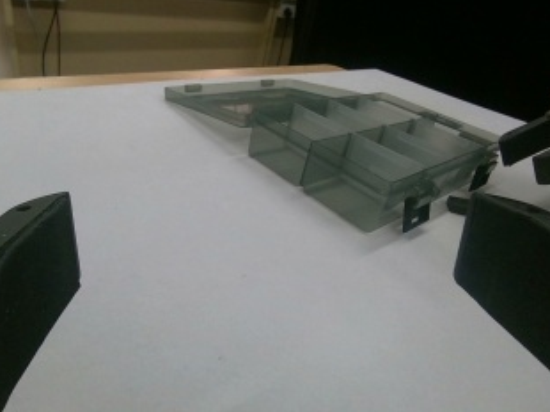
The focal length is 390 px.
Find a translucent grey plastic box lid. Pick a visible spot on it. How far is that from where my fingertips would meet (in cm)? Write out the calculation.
Where the fingertips would meet: pixel (259, 205), depth: about 11.2 cm
Translucent grey plastic box lid: pixel (378, 155), depth: about 28.4 cm
Ahead = object depth - fingertip depth = 28.4 - 11.2 = 17.2 cm
Right of the fingertips: about 10.4 cm
Down from the fingertips: about -3.4 cm
Distance = sqrt(ahead^2 + right^2 + down^2) = sqrt(17.2^2 + 10.4^2 + (-3.4)^2) = 20.4 cm
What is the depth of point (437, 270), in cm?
23.6
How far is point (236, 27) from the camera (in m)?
1.824
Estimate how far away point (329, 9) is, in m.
1.449
